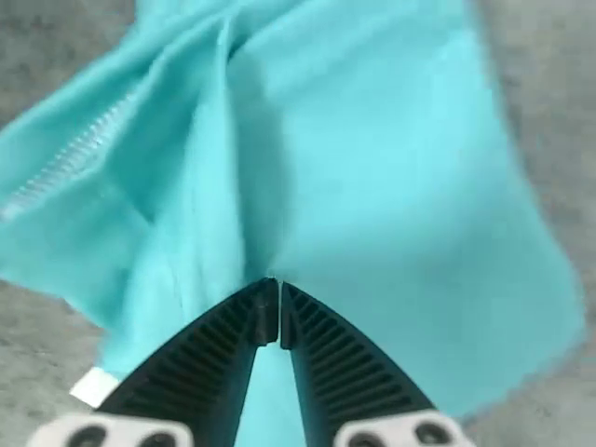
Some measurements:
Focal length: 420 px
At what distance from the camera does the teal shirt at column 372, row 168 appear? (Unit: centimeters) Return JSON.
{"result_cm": 13.7}
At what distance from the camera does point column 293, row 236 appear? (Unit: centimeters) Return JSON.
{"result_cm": 14.3}
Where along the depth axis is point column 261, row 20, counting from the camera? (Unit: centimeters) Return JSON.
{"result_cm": 11.8}
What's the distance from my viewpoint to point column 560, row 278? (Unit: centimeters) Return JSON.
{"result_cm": 15.7}
